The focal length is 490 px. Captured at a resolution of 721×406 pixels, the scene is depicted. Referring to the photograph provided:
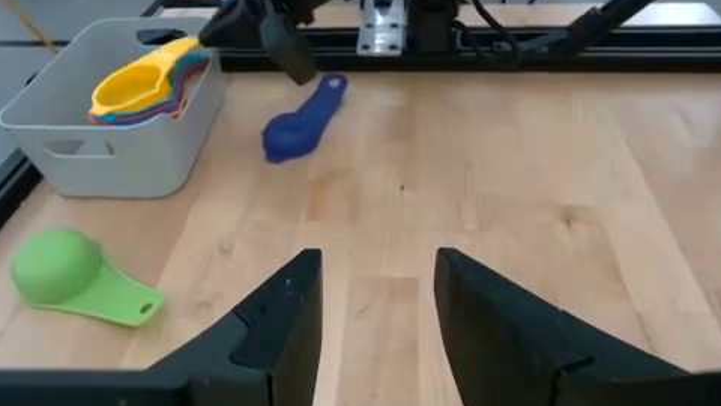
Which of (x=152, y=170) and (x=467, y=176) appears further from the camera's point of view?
(x=467, y=176)

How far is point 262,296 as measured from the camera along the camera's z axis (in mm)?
81

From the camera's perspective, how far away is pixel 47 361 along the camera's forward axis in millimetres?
306

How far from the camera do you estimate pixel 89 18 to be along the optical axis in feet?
8.91

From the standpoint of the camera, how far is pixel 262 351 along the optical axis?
6.4 centimetres

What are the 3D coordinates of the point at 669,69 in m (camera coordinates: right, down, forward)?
(0.322, -0.139, 0.518)

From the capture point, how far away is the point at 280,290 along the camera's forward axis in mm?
83

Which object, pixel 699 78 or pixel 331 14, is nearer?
pixel 699 78

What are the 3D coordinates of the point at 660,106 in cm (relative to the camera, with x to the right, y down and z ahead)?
(28.9, -9.4, 48.0)

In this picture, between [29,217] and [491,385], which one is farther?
[29,217]

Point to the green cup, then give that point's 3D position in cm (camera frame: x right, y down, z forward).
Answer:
(63, 269), at (-21.0, 4.7, 33.3)

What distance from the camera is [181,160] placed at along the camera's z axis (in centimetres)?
40.5

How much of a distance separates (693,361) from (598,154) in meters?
0.19

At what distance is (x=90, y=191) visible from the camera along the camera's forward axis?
0.41 metres

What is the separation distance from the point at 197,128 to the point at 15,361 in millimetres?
228

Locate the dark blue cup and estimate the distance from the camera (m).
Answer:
(299, 125), 0.448 m

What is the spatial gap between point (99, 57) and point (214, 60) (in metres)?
0.13

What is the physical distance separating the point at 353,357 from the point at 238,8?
0.31 metres

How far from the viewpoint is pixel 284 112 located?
0.50m
